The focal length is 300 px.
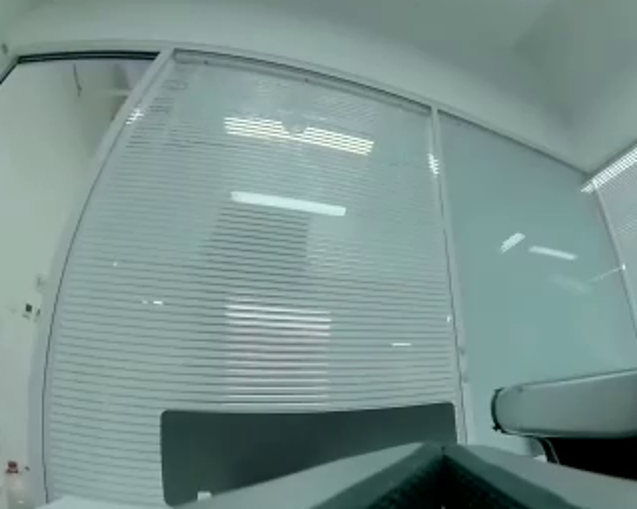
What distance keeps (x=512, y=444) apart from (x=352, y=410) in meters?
0.548

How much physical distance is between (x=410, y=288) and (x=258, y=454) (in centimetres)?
61.2

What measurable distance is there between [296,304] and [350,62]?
106.4cm

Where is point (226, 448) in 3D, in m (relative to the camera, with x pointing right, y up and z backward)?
(-0.237, -0.422, -0.640)

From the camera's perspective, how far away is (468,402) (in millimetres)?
745

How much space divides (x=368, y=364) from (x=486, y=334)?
411 mm

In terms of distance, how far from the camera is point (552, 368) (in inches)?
31.82

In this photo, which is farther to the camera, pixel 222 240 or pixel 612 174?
pixel 612 174

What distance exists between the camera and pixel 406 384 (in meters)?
0.769

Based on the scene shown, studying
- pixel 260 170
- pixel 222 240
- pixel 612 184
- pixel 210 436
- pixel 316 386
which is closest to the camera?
pixel 210 436

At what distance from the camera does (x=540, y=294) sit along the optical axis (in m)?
0.932

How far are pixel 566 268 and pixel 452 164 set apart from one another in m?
0.693

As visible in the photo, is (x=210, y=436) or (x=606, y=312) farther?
(x=606, y=312)

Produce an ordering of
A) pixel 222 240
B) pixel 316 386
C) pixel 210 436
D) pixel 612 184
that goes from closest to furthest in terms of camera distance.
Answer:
pixel 210 436, pixel 316 386, pixel 222 240, pixel 612 184

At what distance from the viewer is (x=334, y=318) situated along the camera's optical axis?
829 mm

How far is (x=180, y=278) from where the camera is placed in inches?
32.35

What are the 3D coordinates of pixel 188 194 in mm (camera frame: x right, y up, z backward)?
(-380, 173, -923)

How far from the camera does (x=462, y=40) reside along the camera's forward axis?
159.0 centimetres

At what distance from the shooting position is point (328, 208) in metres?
0.968

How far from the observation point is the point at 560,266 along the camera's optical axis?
3.295 feet

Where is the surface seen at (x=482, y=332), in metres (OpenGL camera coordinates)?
(0.514, -0.251, -0.845)

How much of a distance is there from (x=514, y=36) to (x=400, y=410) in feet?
8.538
